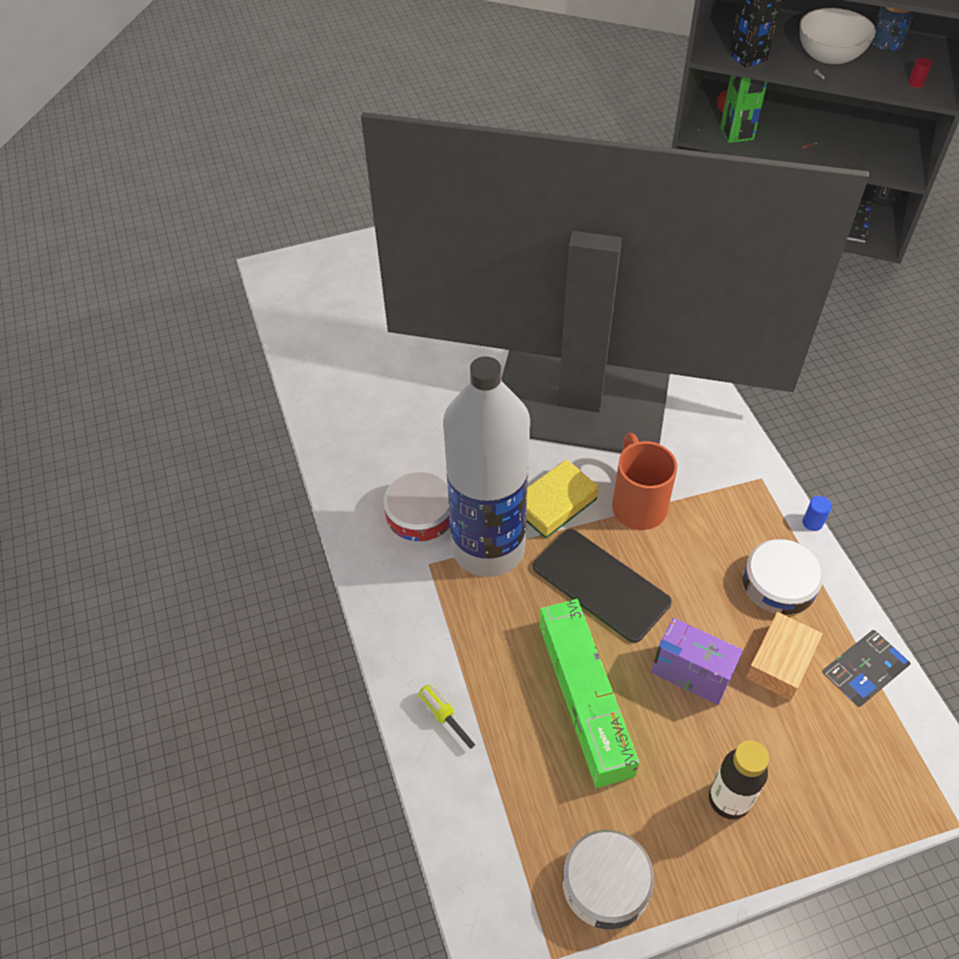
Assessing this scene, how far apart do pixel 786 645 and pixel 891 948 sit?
0.955 m

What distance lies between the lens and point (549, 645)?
1.120 m

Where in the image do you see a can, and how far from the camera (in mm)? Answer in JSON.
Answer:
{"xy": [417, 506], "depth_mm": 1216}

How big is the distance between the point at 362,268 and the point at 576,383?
0.414m

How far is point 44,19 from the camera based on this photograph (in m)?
3.137

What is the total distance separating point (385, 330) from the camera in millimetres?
1439

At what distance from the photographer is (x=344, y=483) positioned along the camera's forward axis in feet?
4.203

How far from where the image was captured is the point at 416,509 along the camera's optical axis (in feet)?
3.980

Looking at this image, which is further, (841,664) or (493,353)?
(493,353)

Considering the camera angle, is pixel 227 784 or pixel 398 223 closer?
pixel 398 223

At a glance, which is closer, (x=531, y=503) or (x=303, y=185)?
(x=531, y=503)

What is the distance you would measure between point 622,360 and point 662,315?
0.094m

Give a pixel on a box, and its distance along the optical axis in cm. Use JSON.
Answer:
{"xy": [695, 661], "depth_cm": 106.0}

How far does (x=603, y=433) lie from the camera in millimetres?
1309

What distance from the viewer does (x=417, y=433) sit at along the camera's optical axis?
132.7 cm

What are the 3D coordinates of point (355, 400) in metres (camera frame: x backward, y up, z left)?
(-1.363, 0.105, 0.165)

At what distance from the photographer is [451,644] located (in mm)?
1146

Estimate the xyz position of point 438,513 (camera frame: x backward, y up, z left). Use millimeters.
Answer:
(-1209, -40, 48)

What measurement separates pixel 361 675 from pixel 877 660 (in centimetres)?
116.1
